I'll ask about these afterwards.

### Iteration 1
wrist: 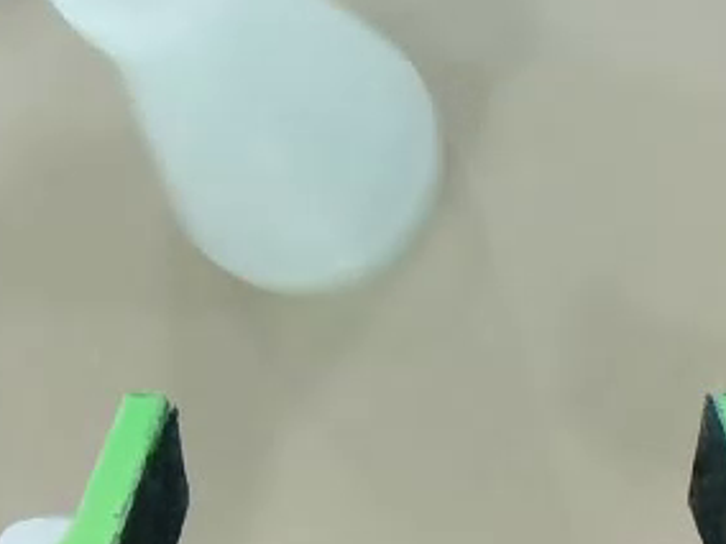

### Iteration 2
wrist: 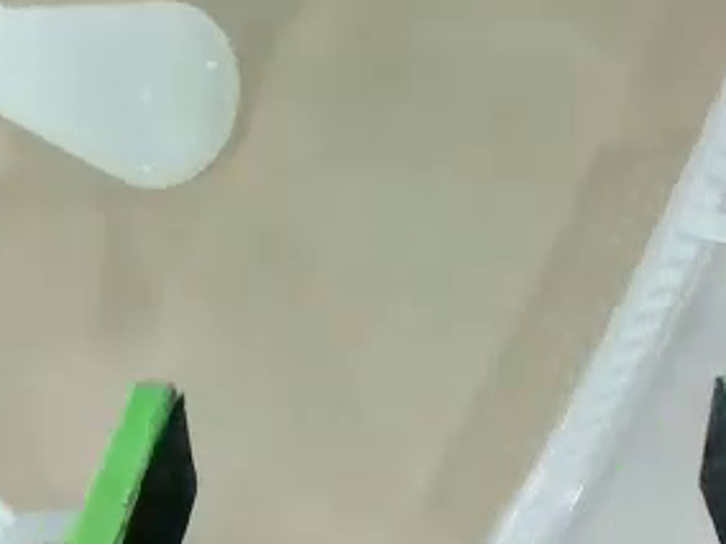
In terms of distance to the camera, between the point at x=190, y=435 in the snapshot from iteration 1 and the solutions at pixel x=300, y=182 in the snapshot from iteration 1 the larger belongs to the point at x=190, y=435 in the snapshot from iteration 1.

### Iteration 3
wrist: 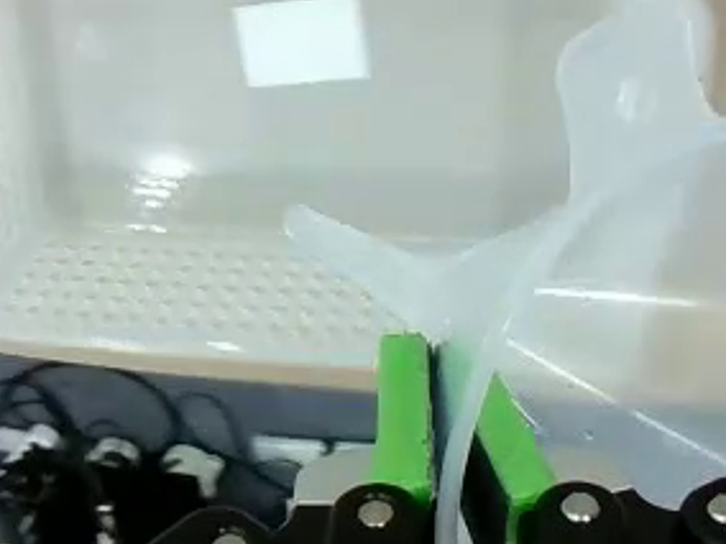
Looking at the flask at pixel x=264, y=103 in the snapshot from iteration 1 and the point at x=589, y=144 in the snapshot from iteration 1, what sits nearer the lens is the flask at pixel x=264, y=103 in the snapshot from iteration 1.
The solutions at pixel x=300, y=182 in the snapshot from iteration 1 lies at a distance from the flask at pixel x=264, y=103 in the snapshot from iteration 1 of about 41 millimetres.
